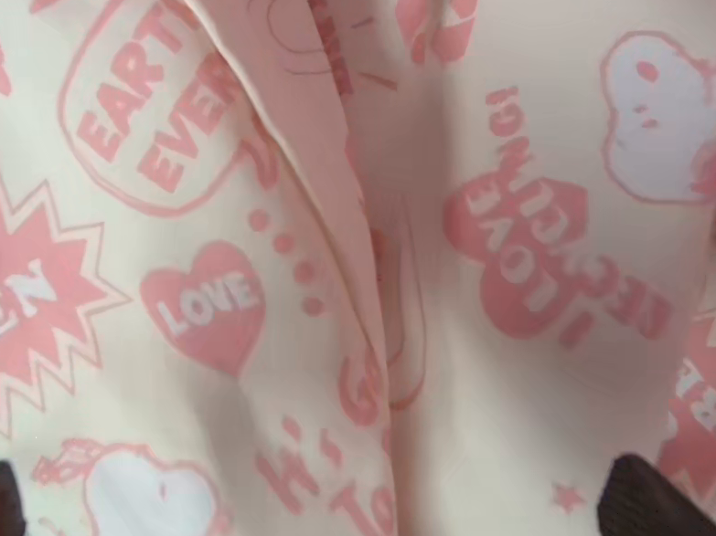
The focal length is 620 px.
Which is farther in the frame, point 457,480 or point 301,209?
point 457,480

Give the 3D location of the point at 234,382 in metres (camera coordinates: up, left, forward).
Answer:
(-0.019, 0.024, 0.121)

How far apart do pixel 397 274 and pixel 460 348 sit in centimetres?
2.1

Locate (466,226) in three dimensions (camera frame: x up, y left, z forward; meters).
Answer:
(0.010, -0.025, 0.147)

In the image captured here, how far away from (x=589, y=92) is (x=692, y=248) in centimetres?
3.6

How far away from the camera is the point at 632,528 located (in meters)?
0.10

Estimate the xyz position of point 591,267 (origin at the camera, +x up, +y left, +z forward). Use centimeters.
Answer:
(0.2, -5.0, 13.9)

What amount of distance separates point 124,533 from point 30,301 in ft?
0.15

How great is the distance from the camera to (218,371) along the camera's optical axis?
0.394ft

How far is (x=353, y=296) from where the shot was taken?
13.0 centimetres

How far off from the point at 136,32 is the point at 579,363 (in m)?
0.11

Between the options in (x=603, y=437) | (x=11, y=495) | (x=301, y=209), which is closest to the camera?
(x=11, y=495)

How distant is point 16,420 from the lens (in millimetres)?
133

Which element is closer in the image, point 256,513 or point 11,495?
point 11,495

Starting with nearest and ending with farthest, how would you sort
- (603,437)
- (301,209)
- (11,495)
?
(11,495), (301,209), (603,437)

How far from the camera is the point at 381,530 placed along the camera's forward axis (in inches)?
5.27

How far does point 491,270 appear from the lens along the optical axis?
0.14 meters

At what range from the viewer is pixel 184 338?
118mm

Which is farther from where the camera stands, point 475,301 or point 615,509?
point 475,301

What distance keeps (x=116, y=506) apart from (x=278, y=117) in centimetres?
7.8

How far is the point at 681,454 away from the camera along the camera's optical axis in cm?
18.8

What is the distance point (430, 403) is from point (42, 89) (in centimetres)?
10.4

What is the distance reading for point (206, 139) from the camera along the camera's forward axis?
0.11m
